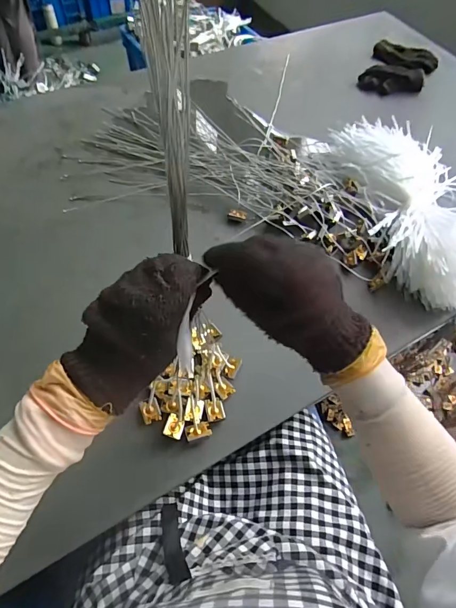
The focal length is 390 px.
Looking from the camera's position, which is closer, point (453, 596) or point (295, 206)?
point (453, 596)

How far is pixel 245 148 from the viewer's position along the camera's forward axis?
0.944 m

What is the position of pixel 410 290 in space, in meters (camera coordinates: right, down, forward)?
(0.350, -0.025, 0.749)

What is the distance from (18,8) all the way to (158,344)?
2515 mm

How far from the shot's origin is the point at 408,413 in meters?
0.344

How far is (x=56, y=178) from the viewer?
85.3 cm

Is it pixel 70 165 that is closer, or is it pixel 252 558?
pixel 252 558

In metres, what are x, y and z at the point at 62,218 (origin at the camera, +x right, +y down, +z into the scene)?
(-0.332, -0.171, 0.784)

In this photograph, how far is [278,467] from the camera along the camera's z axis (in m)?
0.638

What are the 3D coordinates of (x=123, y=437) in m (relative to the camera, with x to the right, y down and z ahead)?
(-0.154, 0.197, 0.576)

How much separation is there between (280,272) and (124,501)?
44.0cm

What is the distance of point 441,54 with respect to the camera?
1.280m

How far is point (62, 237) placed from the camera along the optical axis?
30.31 inches

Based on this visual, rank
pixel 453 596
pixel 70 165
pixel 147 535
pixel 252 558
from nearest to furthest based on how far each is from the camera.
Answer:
pixel 453 596 → pixel 252 558 → pixel 147 535 → pixel 70 165

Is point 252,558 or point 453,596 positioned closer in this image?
point 453,596

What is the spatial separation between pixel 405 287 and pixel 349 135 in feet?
1.239

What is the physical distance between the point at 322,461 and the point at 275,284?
18.07 inches

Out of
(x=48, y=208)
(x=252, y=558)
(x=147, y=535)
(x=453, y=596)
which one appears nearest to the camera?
(x=453, y=596)

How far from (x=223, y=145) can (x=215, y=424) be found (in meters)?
0.637

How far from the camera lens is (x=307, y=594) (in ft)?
0.919

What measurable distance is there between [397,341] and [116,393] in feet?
1.960

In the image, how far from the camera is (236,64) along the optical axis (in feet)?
3.979

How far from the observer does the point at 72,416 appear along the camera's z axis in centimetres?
29.8
